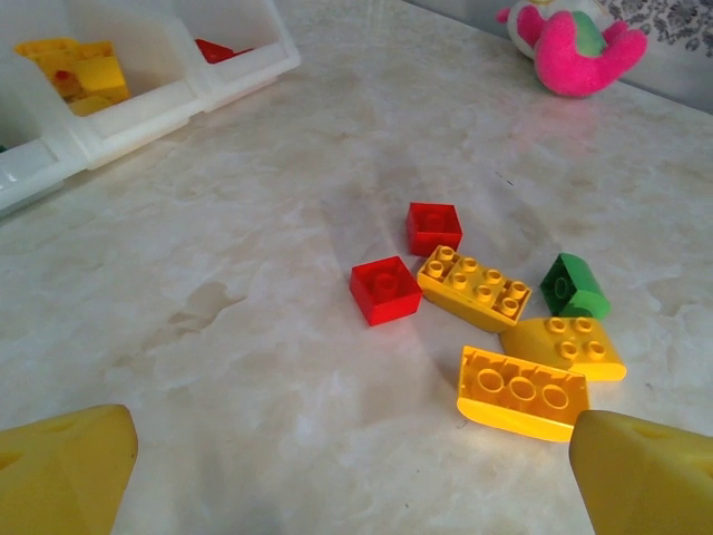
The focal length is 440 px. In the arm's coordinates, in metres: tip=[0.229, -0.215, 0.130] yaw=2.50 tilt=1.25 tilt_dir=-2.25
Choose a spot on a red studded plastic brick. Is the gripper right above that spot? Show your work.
Red studded plastic brick: at (387, 294)
Going straight down, the gripper lands: below the picture
Gap right in the picture ~ 0.030 m
Gap up in the picture ~ 0.126 m
Picture right, in the arm's axes = (cos(yaw), sin(yaw)) = (cos(2.50), sin(2.50)) = (-0.801, 0.598)
Picture up, in the arm's axes = (-sin(yaw), cos(yaw)) = (-0.598, -0.801)
Move = gap right * picture right + gap up * picture up = 0.030 * (-0.801, 0.598) + 0.126 * (-0.598, -0.801) = (-0.099, -0.083) m
New position = tip + move = (0.229, -0.215) + (-0.099, -0.083) = (0.130, -0.298) m
Length of the move = sqrt((-0.099)**2 + (-0.083)**2) = 0.129 m
Lined up (within 0.02 m)? 0.129 >= 0.02, so no
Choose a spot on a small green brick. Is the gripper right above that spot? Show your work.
Small green brick: at (570, 289)
Going straight down, the gripper lands: below the picture
Gap right in the picture ~ 0.142 m
Gap up in the picture ~ 0.136 m
Picture right, in the arm's axes = (cos(yaw), sin(yaw)) = (cos(2.50), sin(2.50)) = (-0.801, 0.598)
Picture up, in the arm's axes = (-sin(yaw), cos(yaw)) = (-0.598, -0.801)
Move = gap right * picture right + gap up * picture up = 0.142 * (-0.801, 0.598) + 0.136 * (-0.598, -0.801) = (-0.195, -0.024) m
New position = tip + move = (0.229, -0.215) + (-0.195, -0.024) = (0.034, -0.239) m
Length of the move = sqrt((-0.195)**2 + (-0.024)**2) = 0.196 m
Lined up (within 0.02 m)? 0.196 >= 0.02, so no
